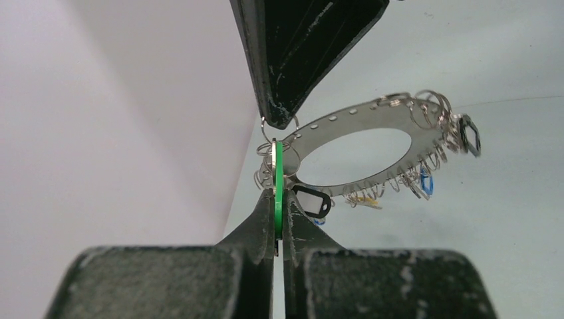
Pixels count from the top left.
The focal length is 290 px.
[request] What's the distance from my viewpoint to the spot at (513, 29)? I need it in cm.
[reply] 35.5 cm.
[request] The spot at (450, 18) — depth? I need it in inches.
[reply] 16.7 in.
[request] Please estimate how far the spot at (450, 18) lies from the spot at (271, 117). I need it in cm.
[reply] 41.7 cm.
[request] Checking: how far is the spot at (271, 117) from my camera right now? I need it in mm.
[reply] 154 mm.
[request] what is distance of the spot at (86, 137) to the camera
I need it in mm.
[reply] 529 mm.
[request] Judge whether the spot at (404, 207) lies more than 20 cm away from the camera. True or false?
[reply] True.
